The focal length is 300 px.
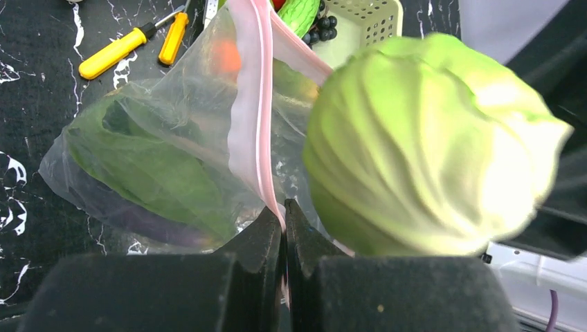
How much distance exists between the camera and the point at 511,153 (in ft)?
0.289

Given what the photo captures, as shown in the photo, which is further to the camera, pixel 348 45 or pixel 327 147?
pixel 348 45

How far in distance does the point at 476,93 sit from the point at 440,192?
3.3cm

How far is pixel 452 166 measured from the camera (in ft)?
0.293

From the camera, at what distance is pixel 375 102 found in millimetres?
97

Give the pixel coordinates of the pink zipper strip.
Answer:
(253, 111)

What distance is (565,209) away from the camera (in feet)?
0.409

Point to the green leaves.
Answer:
[151,167]

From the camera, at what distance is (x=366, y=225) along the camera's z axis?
0.107 meters

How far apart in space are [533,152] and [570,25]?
0.102 meters

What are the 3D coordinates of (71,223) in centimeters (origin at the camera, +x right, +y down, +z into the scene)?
(-23.8, 6.0, 32.6)

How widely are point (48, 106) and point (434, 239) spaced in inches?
15.18

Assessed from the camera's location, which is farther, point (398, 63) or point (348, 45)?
point (348, 45)

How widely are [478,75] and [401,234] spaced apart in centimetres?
5.7

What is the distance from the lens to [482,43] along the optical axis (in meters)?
0.714

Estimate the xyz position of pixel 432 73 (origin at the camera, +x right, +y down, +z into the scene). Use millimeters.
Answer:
(46, -30, 94)

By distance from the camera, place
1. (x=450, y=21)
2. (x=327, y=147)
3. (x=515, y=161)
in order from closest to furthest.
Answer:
(x=515, y=161), (x=327, y=147), (x=450, y=21)

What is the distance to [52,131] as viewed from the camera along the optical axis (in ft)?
1.043

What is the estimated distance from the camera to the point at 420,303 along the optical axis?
0.099 feet
